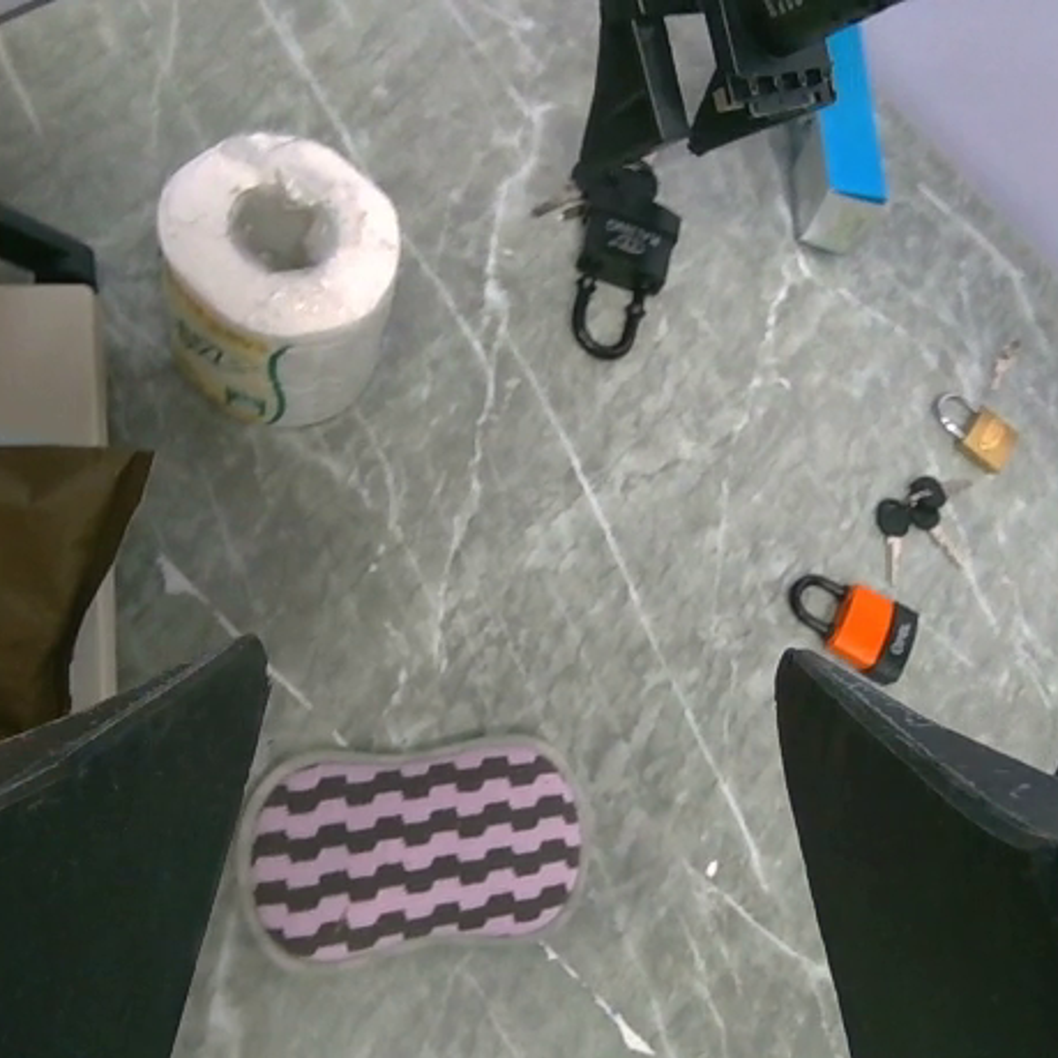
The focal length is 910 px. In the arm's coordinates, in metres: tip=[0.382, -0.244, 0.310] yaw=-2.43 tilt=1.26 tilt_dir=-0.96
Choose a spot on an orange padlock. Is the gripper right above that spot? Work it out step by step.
Orange padlock: pixel (872, 632)
Spot straight below the gripper: (360, 809)
Offset right in the picture ~ 0.269 m
Offset up in the picture ~ 0.104 m
Picture right, in the arm's axes = (cos(yaw), sin(yaw)) = (cos(-2.43), sin(-2.43)) = (-0.757, -0.653)
Picture up, in the arm's axes = (-sin(yaw), cos(yaw)) = (0.653, -0.757)
Move = offset right * picture right + offset up * picture up = 0.269 * (-0.757, -0.653) + 0.104 * (0.653, -0.757) = (-0.136, -0.254) m
New position = tip + move = (0.382, -0.244) + (-0.136, -0.254) = (0.246, -0.498) m
Length of the move = sqrt((-0.136)**2 + (-0.254)**2) = 0.288 m
Lined up (within 0.02 m)? 0.288 >= 0.02, so no
